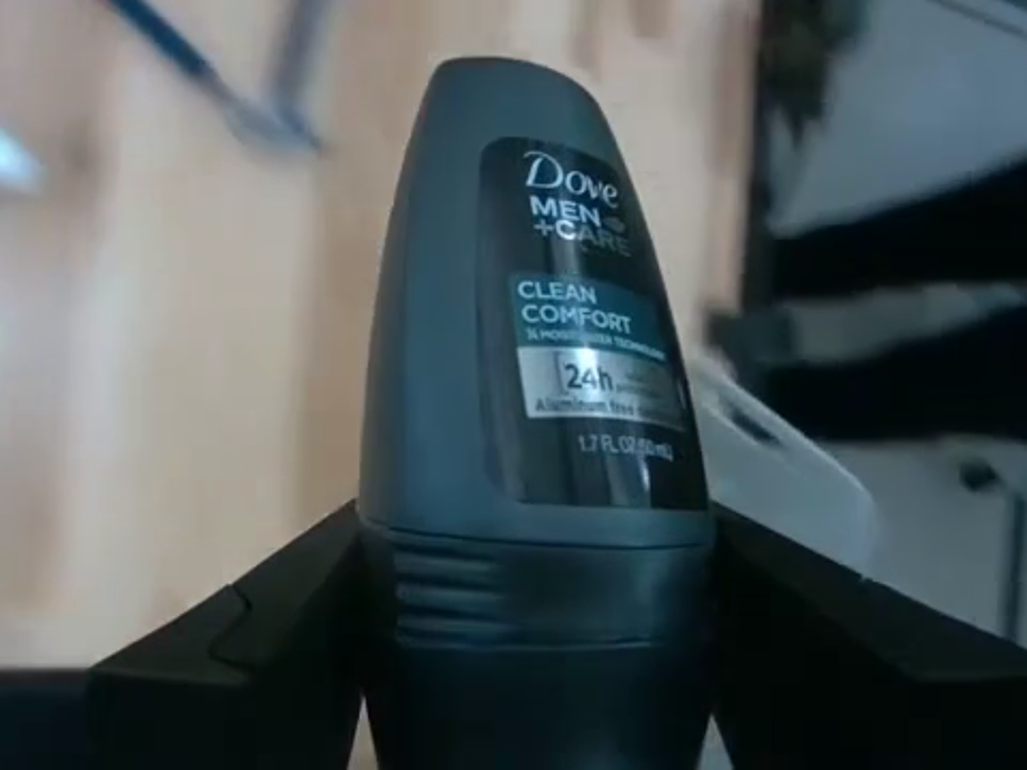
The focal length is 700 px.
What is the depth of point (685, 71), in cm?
37.8
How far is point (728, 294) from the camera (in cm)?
38.6
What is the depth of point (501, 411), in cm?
7.6
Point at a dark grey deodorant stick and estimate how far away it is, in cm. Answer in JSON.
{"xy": [535, 501], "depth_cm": 7.3}
